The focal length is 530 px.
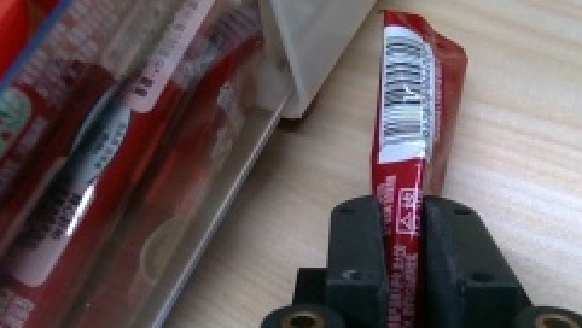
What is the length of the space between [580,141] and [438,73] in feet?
0.164

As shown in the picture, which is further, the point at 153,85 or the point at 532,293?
the point at 532,293

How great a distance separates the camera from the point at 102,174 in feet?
0.271

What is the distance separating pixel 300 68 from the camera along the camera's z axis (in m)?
0.113

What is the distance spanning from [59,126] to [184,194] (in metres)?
0.031

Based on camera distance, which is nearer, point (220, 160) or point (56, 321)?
point (56, 321)

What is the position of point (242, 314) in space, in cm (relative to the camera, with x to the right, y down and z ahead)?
(-1.1, 3.5, 12.0)

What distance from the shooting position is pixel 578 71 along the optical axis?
0.450ft

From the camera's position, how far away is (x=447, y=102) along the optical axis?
0.107 m

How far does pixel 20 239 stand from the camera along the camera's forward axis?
0.251 ft

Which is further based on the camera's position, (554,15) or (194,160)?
(554,15)

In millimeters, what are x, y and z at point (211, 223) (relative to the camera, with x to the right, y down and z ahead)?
(-16, 12, 110)

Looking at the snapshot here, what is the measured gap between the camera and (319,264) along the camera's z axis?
12.3 cm

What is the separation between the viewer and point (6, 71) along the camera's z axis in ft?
0.217

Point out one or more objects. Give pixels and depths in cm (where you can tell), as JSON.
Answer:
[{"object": "clear drawer", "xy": [95, 138]}, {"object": "slim red snack packet", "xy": [416, 90], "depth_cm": 10.0}]

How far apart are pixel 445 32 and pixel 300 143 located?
0.181 ft

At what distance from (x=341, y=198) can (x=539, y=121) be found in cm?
5.5

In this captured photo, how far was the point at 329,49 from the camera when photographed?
0.402ft
